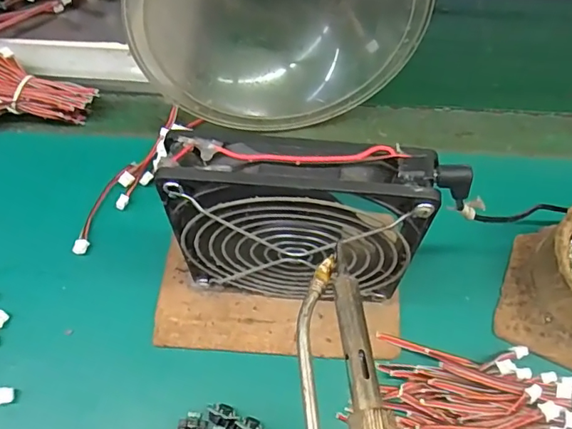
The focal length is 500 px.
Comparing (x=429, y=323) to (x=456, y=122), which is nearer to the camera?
(x=429, y=323)

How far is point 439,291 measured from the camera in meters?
0.316

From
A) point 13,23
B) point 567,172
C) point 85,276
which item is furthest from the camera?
point 13,23

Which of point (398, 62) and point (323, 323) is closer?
point (323, 323)

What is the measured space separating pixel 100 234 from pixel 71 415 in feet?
0.360

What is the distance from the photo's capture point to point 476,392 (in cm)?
27.0

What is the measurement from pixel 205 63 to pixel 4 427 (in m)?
0.245

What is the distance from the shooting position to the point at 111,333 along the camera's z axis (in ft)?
0.984

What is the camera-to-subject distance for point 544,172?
14.02 inches

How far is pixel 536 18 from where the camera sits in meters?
0.440

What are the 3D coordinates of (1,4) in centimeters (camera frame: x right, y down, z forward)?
(-24.2, -17.9, 43.6)

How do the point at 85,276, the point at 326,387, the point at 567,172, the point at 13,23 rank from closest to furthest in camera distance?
the point at 326,387 < the point at 85,276 < the point at 567,172 < the point at 13,23

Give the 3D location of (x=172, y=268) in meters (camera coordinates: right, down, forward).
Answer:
(-0.071, 0.034, 0.316)

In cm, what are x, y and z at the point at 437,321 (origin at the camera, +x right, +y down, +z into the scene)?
(9.3, 6.5, 30.6)

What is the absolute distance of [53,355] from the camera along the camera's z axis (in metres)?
0.294

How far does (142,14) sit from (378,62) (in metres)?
0.150

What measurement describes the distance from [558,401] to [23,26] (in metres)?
0.485

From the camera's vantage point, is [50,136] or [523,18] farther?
[523,18]

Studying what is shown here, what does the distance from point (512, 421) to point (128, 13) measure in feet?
0.963

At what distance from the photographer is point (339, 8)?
0.339 meters

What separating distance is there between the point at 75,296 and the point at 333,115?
0.690ft

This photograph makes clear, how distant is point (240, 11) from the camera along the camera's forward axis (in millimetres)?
358

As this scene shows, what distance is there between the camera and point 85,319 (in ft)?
0.998
